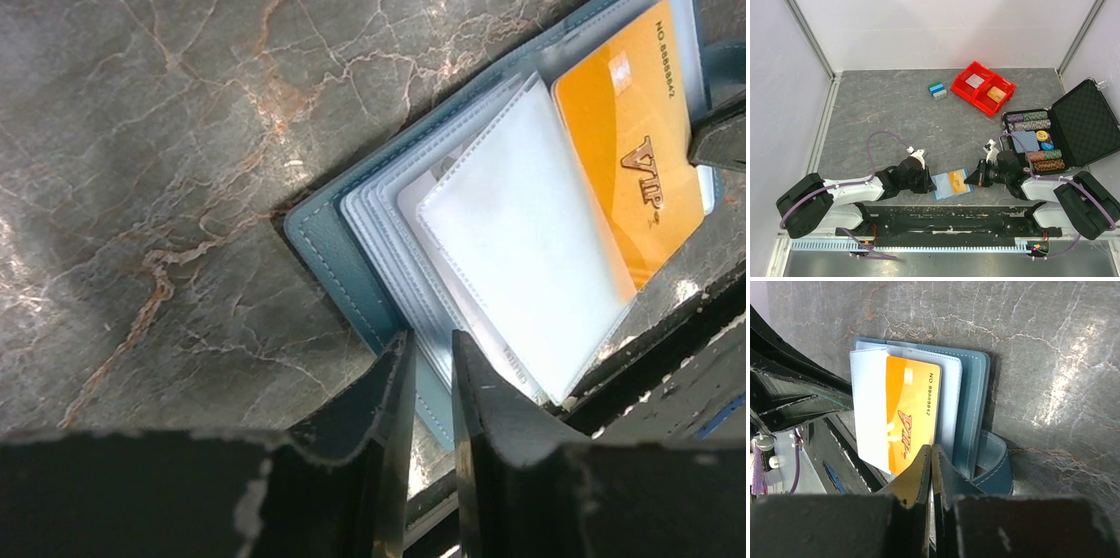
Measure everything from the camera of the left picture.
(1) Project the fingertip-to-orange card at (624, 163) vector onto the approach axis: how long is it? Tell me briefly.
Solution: Around 0.053 m forward.
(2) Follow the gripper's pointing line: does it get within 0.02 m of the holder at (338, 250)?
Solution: no
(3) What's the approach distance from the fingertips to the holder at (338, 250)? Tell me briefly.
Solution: About 0.008 m, forward only.
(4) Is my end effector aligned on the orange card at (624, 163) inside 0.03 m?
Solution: no
